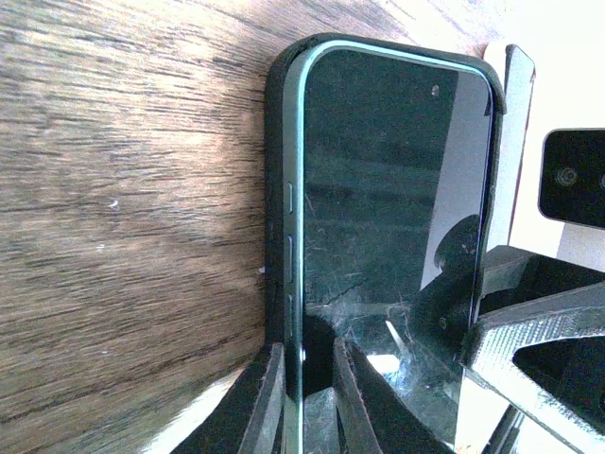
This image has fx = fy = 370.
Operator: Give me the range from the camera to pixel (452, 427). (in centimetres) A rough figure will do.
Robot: Pixel (452, 427) sits about 13 centimetres away.
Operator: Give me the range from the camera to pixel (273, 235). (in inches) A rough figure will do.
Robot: Around 4 inches.
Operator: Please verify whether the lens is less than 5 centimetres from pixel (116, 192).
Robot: No
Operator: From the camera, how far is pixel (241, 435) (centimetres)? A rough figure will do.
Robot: It's roughly 6 centimetres from the lens.
